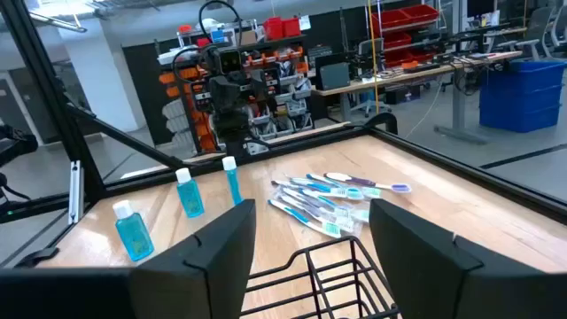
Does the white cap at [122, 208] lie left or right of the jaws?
left
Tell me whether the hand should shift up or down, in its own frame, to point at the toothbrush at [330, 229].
down
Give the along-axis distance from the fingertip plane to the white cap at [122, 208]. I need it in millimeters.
263 mm
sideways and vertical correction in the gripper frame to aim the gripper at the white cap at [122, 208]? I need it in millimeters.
left by 246 mm and down by 153 mm
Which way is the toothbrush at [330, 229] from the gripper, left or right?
right
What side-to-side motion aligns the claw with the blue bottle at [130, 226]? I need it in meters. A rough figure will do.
left by 0.24 m
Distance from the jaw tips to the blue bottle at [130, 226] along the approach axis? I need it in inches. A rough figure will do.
10 in
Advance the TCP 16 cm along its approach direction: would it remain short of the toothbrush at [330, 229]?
yes
